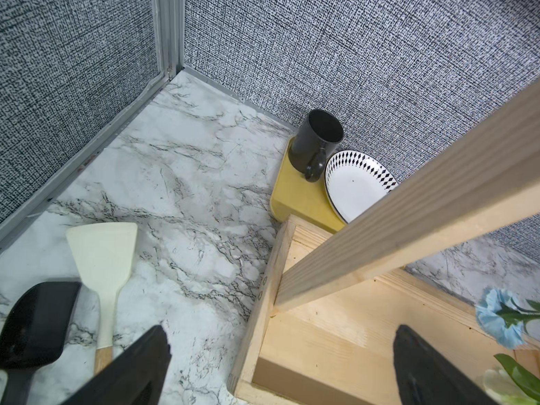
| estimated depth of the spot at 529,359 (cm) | 43 |
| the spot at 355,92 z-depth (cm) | 49 |
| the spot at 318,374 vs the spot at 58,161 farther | spot at 58,161 |
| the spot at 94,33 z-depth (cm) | 36 |
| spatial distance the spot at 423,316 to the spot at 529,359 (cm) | 24 |
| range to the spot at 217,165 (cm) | 43 |
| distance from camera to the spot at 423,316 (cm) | 42 |
